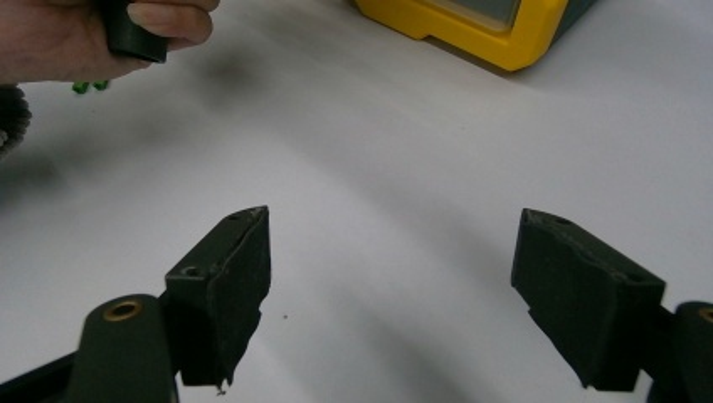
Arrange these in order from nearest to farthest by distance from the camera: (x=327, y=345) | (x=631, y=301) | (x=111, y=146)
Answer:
(x=631, y=301) → (x=327, y=345) → (x=111, y=146)

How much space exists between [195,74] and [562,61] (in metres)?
0.234

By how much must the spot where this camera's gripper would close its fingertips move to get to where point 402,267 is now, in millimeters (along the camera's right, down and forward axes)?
(11, 22, 45)

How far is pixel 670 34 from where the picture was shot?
0.233 m

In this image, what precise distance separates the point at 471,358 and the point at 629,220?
0.099 m

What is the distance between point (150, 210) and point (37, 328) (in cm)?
6.6

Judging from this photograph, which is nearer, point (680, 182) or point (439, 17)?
point (680, 182)

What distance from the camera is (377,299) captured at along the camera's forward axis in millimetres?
151

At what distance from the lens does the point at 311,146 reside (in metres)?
0.199

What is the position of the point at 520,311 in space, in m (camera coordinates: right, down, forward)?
(0.065, 0.044, 0.144)

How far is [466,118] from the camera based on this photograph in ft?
0.663

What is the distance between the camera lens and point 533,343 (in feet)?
0.450

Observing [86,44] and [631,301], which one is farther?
[86,44]

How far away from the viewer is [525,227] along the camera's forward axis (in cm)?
9.1

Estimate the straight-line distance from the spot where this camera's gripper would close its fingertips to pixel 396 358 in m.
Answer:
0.060

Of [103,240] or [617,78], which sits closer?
[103,240]

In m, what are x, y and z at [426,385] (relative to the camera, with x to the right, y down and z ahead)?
(0.026, 0.067, 0.133)

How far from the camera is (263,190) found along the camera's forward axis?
186 millimetres

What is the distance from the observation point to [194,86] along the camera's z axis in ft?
0.770

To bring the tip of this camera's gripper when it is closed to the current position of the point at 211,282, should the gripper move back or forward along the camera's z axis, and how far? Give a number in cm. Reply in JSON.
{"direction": "back", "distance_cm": 4.7}

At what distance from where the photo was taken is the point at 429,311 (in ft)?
0.482

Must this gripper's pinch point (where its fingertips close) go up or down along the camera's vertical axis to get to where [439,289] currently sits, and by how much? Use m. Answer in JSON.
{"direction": "down", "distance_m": 0.030}

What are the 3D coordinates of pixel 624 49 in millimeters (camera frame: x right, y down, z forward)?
(169, -95, 228)

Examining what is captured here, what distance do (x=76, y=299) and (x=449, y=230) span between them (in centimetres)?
17.1

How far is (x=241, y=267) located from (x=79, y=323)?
0.422ft

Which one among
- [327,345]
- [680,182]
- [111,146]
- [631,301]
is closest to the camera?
[631,301]

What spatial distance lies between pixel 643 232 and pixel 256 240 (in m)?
0.168
